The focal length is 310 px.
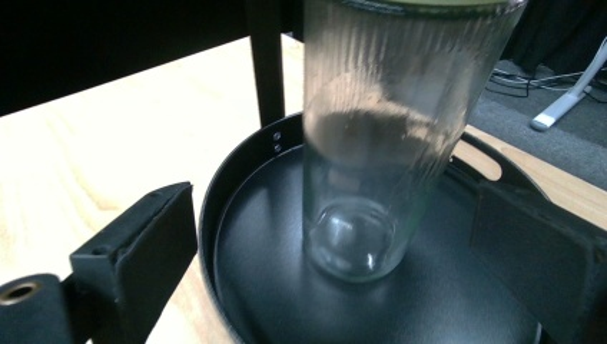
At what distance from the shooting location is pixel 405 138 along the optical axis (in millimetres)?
134

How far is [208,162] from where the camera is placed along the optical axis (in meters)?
0.309

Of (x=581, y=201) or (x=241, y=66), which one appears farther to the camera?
(x=241, y=66)

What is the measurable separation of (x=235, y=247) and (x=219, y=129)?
0.153 metres

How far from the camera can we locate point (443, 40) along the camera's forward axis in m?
0.103

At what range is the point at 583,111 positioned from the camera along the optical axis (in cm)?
148.7

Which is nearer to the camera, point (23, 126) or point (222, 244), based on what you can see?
point (222, 244)

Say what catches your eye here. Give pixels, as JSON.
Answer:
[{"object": "tall ribbed glass tumbler", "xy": [387, 135]}]

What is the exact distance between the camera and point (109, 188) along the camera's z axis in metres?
0.283

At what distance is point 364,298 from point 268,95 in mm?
178

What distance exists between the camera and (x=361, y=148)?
0.142 metres

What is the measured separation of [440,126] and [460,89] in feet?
0.057

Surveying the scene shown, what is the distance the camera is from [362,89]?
0.122 m

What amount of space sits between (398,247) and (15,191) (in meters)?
0.333

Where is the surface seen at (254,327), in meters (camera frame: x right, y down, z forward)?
(-0.031, 0.100, 0.199)

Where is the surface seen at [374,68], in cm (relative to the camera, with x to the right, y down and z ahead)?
(2.6, -3.8, 11.4)

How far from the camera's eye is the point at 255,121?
35.5cm
